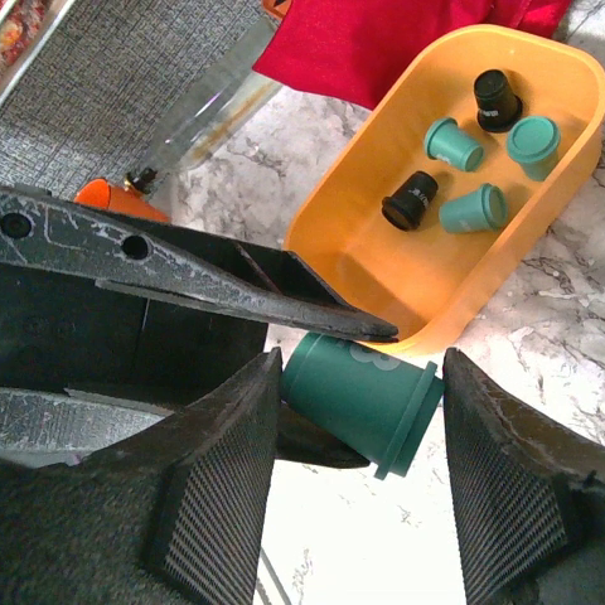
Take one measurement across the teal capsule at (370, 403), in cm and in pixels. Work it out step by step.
True span ≈ 4.3 cm
Endpoints: (286, 365), (426, 429)
Span in the image = √((426 - 286)² + (429 - 365)²) = 154 px
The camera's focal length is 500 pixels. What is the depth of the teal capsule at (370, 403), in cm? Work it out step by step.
Distance from the camera = focal length × true span / span in the image = 500 × 4.3 / 154 = 14.0 cm
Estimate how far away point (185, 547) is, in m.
0.070
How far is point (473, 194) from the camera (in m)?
0.356
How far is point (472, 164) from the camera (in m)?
0.393
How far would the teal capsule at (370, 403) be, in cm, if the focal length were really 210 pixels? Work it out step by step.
Distance from the camera = focal length × true span / span in the image = 210 × 4.3 / 154 = 5.9 cm
